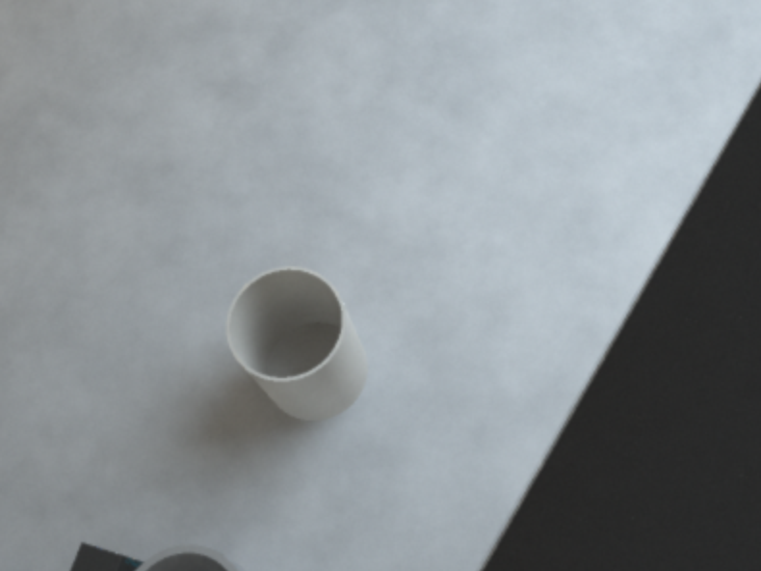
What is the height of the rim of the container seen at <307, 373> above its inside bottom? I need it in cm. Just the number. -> 10
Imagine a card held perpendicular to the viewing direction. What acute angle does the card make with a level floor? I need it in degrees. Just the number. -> 21
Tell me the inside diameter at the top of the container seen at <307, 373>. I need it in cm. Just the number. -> 7
